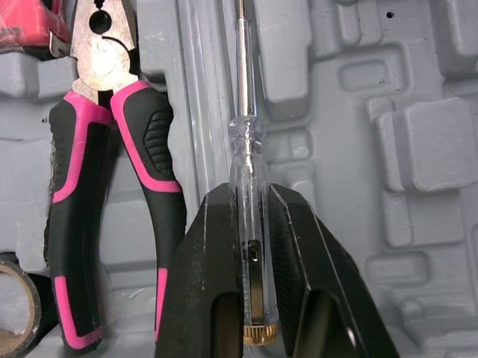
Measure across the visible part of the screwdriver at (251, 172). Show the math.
Real size ≈ 1.2 cm
Endpoints: (231, 174), (265, 171)
Size in pixels = √((265 - 231)² + (174 - 171)²) = 34 px
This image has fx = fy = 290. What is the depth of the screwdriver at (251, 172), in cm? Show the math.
Depth = focal length × real size / size in pixels = 290 × 1.2 / 34 = 10.2 cm
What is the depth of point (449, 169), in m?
0.09
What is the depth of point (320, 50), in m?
0.11
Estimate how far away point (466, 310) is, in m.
0.10
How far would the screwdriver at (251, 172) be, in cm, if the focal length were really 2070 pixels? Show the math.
Depth = focal length × real size / size in pixels = 2070 × 1.2 / 34 = 73.1 cm
